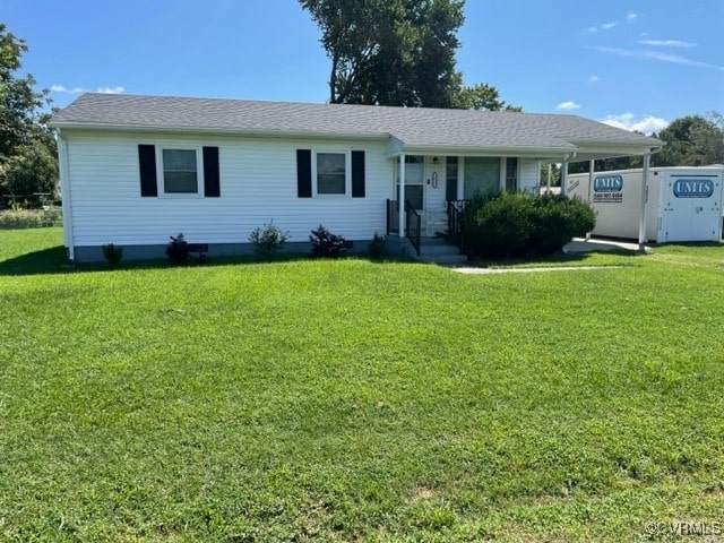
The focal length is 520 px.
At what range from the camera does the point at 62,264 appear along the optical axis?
1137 centimetres

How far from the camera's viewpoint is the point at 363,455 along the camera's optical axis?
3.41 meters

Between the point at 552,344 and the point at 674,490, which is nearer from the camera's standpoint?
the point at 674,490

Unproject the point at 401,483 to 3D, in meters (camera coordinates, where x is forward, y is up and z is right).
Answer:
(3.15, -1.27, 0.23)

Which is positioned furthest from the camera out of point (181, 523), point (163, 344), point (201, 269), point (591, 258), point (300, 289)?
point (591, 258)

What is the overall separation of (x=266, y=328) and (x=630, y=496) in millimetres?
3772

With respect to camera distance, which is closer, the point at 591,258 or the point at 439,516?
the point at 439,516

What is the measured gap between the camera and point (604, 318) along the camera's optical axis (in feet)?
20.9

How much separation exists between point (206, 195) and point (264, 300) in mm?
6317

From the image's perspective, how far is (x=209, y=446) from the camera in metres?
3.47

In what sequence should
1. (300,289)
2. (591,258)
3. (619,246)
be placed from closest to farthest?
1. (300,289)
2. (591,258)
3. (619,246)

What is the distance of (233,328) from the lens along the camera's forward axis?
18.7ft

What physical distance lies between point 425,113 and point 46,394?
14539 millimetres

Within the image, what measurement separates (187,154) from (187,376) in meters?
8.87

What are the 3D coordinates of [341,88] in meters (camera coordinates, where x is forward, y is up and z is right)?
(32.19, 11.23, -1.29)

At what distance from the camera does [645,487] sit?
3188 millimetres

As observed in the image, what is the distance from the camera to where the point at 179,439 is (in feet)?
11.6

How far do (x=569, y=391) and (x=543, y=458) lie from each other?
1.09m

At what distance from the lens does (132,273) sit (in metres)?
9.45

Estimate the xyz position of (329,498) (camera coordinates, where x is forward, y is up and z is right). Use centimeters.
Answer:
(299, -130, -18)

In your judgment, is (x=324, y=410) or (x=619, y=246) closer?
(x=324, y=410)

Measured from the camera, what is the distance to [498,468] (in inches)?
130

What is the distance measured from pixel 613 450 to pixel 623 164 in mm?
58496
